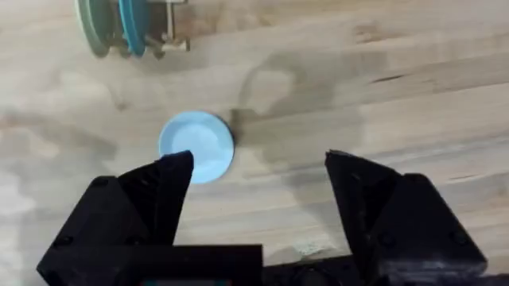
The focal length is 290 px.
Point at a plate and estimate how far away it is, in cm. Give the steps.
Position in the image: (195, 132)
Opposite edges: (170, 119), (227, 170)
Apparent span = sqrt((227 - 170)^2 + (170 - 119)^2) = 76 px
Actual span: about 11.6 cm
Depth = focal length * actual span / apparent span = 290 * 11.6 / 76 = 44.3 cm
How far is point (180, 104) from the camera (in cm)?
44.3
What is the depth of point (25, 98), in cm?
44.4
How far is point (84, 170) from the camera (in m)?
0.46
